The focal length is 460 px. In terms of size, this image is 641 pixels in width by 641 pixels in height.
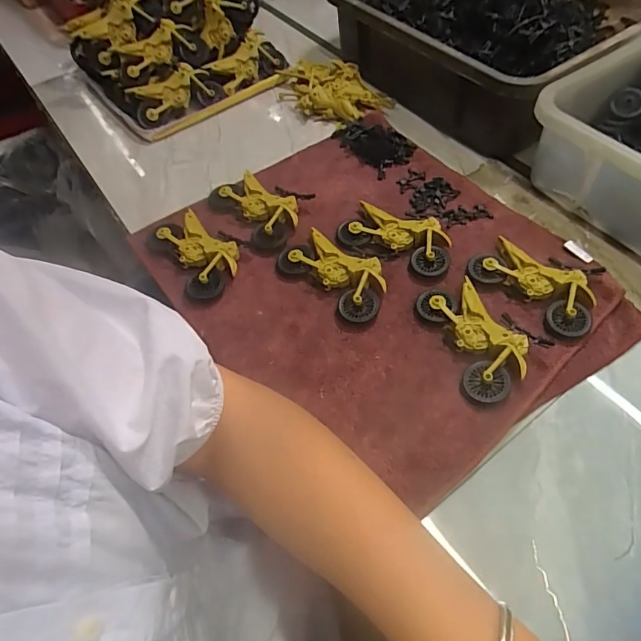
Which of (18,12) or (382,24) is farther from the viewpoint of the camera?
(18,12)

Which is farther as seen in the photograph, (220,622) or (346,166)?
(346,166)

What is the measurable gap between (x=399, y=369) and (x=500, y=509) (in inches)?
5.10

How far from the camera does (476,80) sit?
47.2 centimetres

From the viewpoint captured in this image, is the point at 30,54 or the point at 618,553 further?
the point at 30,54

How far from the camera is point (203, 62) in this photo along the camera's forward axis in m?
0.603

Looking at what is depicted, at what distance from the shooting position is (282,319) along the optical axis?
1.392 ft

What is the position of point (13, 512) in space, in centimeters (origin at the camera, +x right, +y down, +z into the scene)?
(-11.1, 7.0, 17.3)

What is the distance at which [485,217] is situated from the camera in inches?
18.56

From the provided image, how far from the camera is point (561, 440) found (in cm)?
34.7

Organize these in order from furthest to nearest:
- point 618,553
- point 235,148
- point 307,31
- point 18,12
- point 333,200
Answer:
point 18,12, point 307,31, point 235,148, point 333,200, point 618,553

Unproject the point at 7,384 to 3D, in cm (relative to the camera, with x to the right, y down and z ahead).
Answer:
(-12.1, 2.5, 18.5)

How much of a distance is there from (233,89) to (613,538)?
64.2 cm

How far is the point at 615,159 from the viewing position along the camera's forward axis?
386mm

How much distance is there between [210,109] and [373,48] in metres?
0.229

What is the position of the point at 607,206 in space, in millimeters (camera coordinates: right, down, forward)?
(280, -111, 430)

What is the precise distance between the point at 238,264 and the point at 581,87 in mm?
393

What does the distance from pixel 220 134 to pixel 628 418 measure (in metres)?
0.548

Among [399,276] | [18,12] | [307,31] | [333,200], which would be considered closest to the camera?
[399,276]

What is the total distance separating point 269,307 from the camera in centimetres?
43.4

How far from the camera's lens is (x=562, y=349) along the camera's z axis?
14.90 inches

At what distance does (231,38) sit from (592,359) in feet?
1.913

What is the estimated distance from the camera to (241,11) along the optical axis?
0.594m
